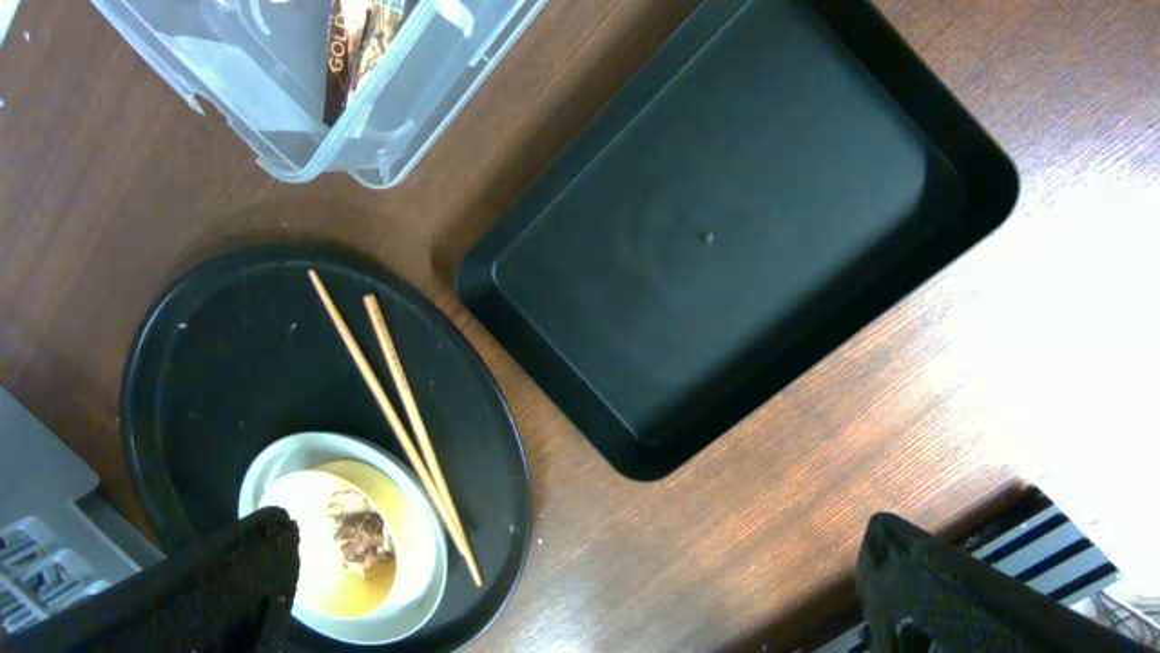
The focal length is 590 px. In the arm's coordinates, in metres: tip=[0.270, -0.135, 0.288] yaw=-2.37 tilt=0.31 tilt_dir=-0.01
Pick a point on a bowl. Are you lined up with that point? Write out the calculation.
Bowl: at (309, 452)
Where the gripper would land: (681, 285)
Error right in the image ≈ -0.280 m
Error up in the image ≈ -0.138 m
Image right, in the arm's axes = (cos(yaw), sin(yaw)) = (cos(-2.37), sin(-2.37)) = (-0.717, -0.697)
Image up, in the arm's axes = (-sin(yaw), cos(yaw)) = (0.697, -0.717)
Move = error right × image right + error up × image up = -0.280 × (-0.717, -0.697) + (-0.138) × (0.697, -0.717) = (0.105, 0.294) m
Target = tip + move = (0.270, -0.135) + (0.105, 0.294) = (0.375, 0.159) m
Distance to move = √(0.105² + 0.294²) = 0.312 m
Lined up (within 0.02 m)? 0.312 ≥ 0.02, so no
